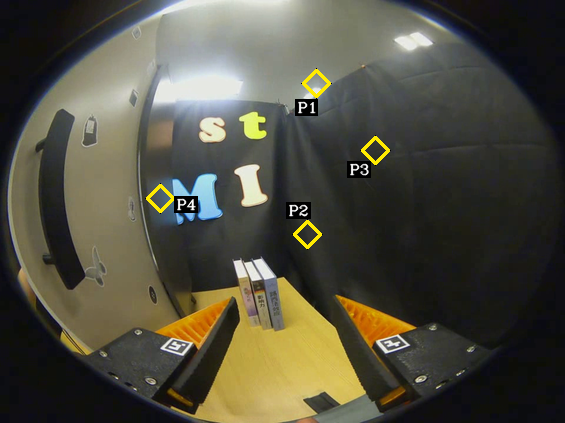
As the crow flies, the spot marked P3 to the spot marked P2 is 632 mm.
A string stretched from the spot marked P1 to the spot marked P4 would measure 2958 mm.
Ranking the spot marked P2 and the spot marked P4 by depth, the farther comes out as the spot marked P2.
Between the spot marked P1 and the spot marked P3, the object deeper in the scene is the spot marked P1.
